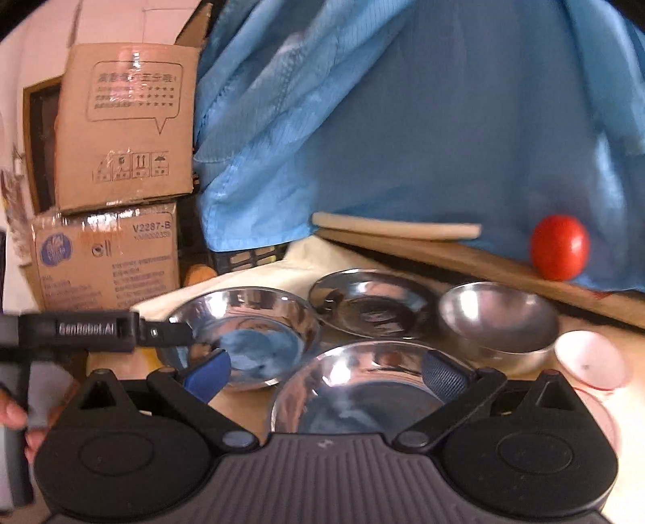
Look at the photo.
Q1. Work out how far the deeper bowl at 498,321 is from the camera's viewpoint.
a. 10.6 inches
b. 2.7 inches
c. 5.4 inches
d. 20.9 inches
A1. a

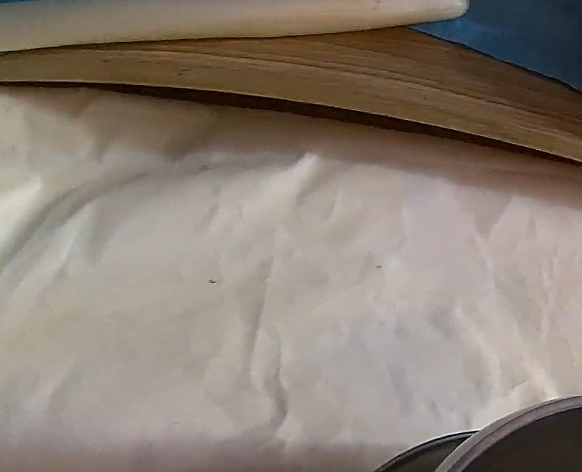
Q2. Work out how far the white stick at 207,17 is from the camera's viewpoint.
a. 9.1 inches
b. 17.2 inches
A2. a

